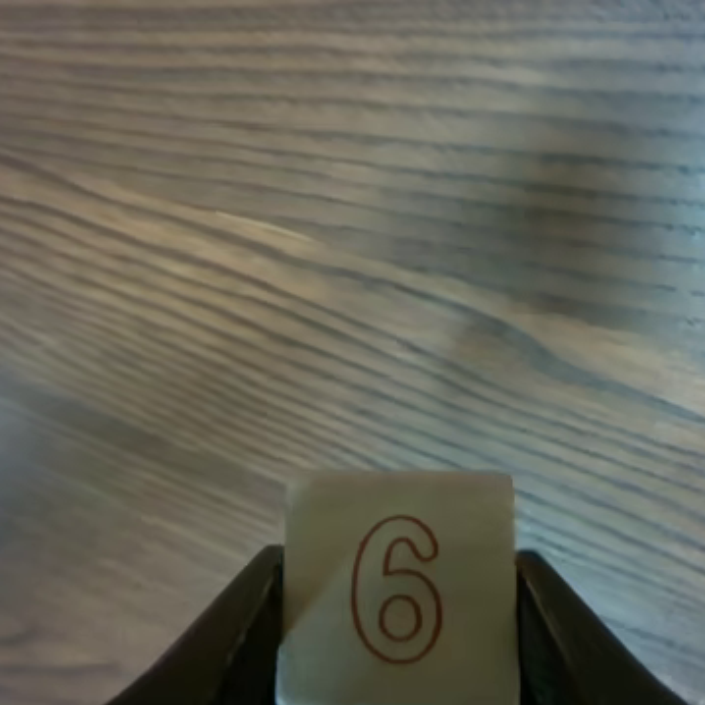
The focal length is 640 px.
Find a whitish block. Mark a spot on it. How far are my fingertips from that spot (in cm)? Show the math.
Where the fingertips would meet: at (397, 584), depth ~ 9.5 cm
Whitish block: at (397, 568), depth ~ 8.3 cm
Ahead = object depth - fingertip depth = 8.3 - 9.5 = -1.2 cm
Right of the fingertips ~ 0.0 cm
Down from the fingertips ~ -0.6 cm
Total distance = sqrt(ahead**2 + right**2 + down**2) = sqrt((-1.2)**2 + 0.0**2 + (-0.6)**2) = 1.3 cm
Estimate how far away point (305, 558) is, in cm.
8.5
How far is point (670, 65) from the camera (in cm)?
14.0
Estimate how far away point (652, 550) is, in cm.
16.1
